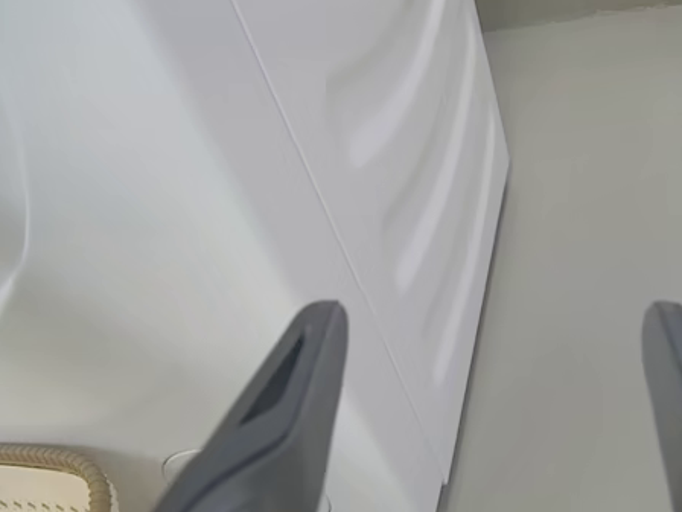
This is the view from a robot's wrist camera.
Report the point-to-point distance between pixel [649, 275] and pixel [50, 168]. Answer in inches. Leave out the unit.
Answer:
18.5
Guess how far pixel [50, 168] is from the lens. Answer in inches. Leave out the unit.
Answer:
12.6
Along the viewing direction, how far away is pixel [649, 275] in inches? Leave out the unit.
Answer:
23.5
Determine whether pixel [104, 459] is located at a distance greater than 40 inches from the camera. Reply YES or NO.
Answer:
NO
